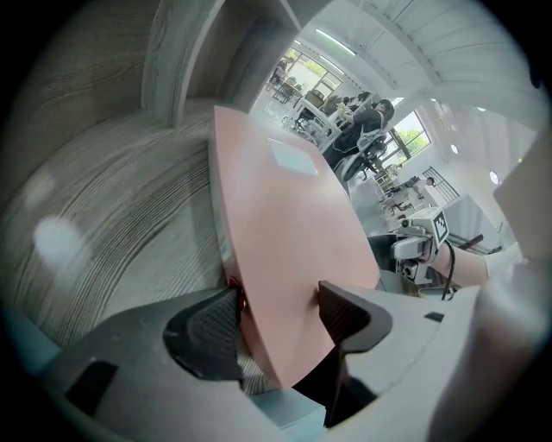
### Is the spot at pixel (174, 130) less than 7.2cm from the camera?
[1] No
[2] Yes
1

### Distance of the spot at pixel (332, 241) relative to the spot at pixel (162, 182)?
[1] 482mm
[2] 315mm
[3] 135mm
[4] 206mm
4

